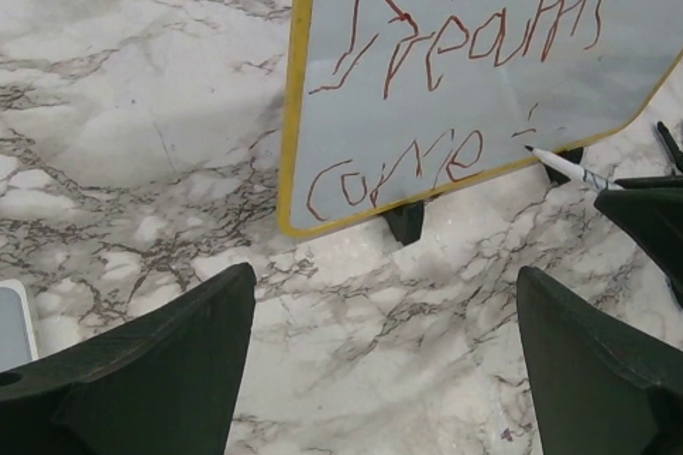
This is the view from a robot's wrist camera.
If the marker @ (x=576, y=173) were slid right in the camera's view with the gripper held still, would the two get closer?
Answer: No.
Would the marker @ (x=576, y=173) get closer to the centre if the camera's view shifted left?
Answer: No.
